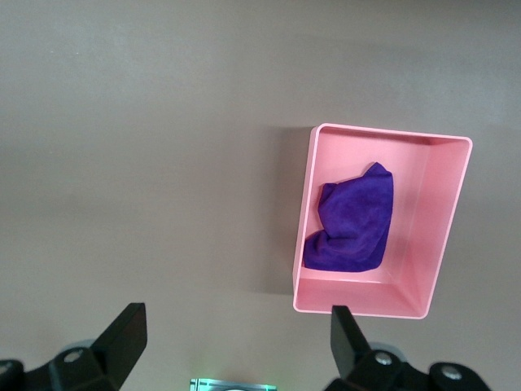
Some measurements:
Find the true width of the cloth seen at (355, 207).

13.6 cm

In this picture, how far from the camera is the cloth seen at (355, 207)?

57.3 cm

